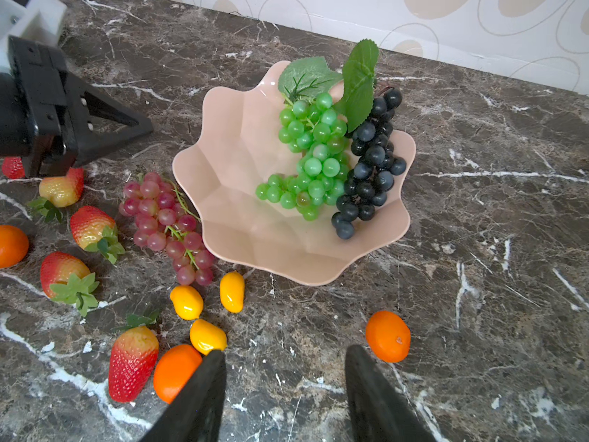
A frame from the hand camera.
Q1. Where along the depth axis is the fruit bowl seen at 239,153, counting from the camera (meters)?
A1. 0.309 m

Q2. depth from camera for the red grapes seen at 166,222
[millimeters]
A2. 263 mm

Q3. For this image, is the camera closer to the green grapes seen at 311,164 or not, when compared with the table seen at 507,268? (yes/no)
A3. yes

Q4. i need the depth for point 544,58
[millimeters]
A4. 397 mm

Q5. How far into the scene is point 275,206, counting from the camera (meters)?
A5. 0.305 m

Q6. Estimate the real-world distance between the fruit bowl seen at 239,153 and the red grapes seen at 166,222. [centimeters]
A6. 11.6 cm

